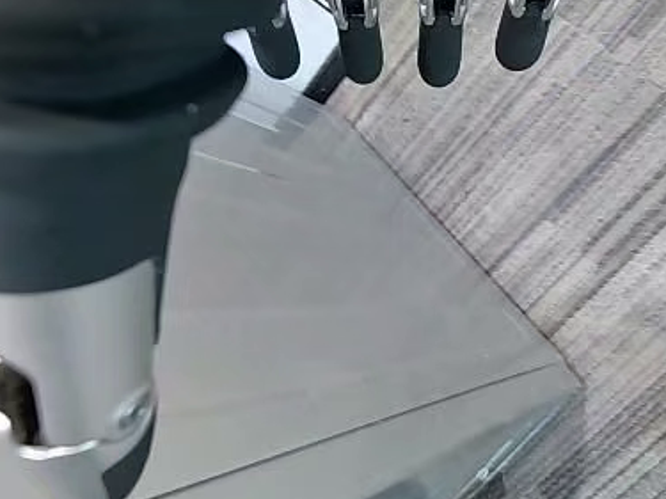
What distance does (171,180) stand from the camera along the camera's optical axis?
6.9 cm

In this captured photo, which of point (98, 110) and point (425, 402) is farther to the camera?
point (425, 402)

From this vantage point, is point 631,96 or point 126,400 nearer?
point 126,400

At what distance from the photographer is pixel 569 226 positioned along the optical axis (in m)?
0.571

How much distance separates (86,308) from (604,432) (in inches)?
23.04

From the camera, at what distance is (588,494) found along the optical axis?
1.803 ft

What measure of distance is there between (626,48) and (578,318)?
0.934ft

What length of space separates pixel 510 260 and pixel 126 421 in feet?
1.863

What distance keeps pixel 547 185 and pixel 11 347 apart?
1.930ft

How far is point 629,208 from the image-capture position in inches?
21.09

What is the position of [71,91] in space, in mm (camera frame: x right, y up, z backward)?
(-24, 15, -53)

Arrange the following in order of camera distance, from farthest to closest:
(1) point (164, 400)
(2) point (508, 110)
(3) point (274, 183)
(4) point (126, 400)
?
1. (2) point (508, 110)
2. (3) point (274, 183)
3. (1) point (164, 400)
4. (4) point (126, 400)

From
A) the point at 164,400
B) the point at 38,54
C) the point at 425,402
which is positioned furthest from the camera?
the point at 425,402

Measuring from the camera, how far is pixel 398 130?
713 mm

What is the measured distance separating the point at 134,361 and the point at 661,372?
0.558 meters

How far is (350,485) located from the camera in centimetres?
25.5

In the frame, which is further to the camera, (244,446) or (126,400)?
(244,446)

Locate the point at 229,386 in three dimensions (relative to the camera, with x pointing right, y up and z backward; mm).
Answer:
(-44, -59, -255)

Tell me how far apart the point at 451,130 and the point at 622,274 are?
0.840 ft

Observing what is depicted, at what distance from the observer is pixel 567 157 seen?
1.886 ft

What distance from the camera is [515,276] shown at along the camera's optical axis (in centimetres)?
60.4

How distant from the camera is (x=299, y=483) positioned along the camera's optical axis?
0.785ft

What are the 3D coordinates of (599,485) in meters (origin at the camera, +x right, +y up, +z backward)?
(0.262, -0.231, -0.544)
